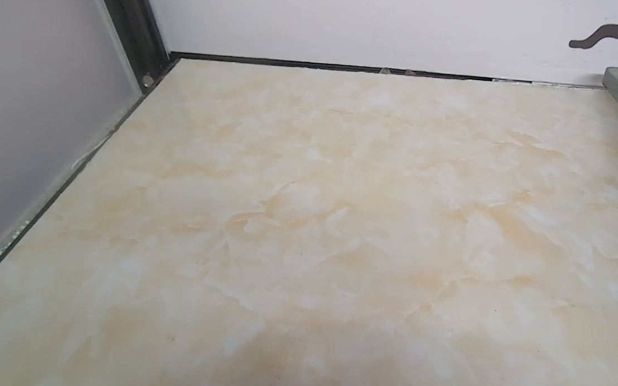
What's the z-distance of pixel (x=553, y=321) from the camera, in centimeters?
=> ~18.3 centimeters.
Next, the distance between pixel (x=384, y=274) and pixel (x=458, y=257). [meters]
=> ~0.048 meters.
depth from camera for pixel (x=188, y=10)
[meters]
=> ~0.443 meters.
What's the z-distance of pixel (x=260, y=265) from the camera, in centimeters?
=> ~22.7 centimeters.
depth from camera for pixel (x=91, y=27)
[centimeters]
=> ~40.1 centimeters.
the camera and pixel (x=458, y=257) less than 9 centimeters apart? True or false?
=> False.
